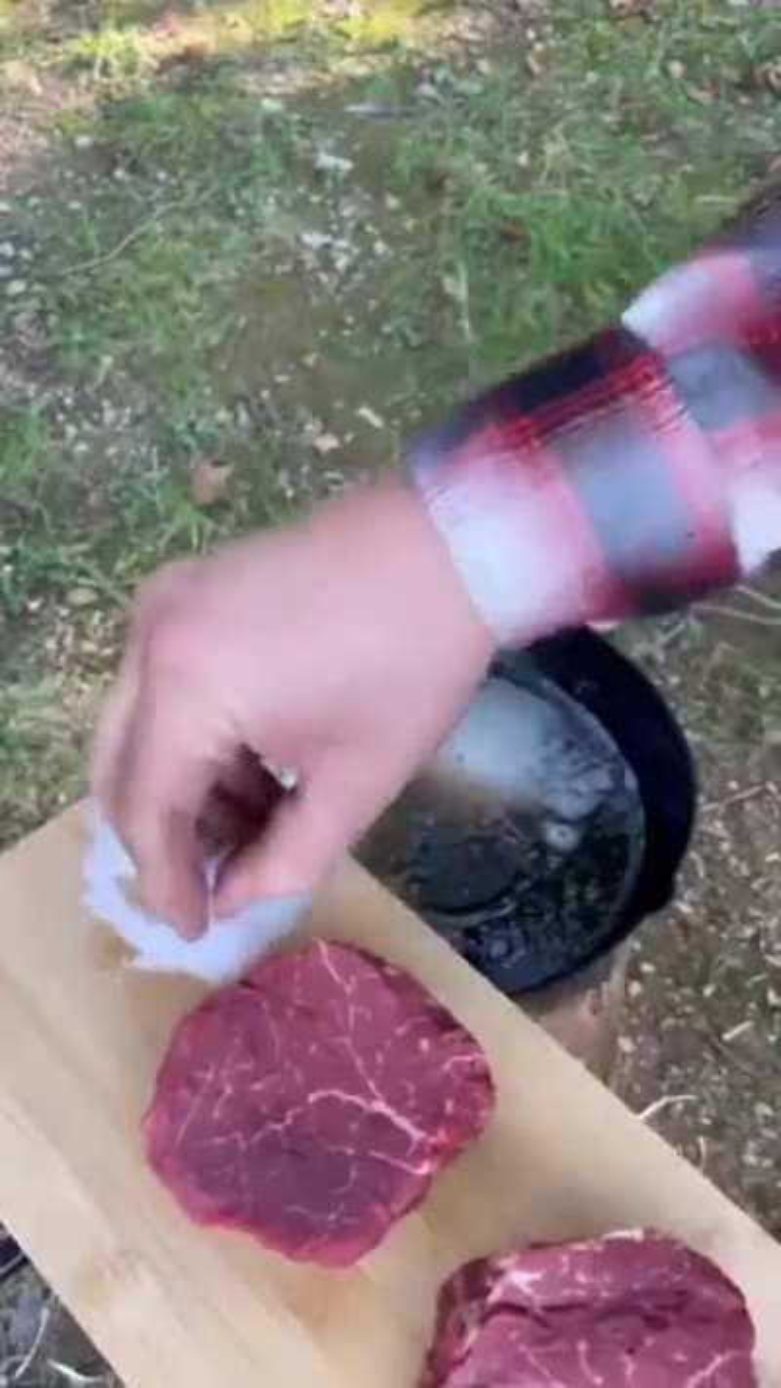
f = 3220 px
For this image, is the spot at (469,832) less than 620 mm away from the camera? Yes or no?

no

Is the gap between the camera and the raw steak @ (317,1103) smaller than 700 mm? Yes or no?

no

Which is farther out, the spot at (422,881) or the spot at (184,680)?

the spot at (422,881)

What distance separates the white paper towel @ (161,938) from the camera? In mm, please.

950 mm

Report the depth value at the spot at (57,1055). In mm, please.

947 mm

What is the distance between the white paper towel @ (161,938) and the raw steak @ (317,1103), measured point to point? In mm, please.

69 mm

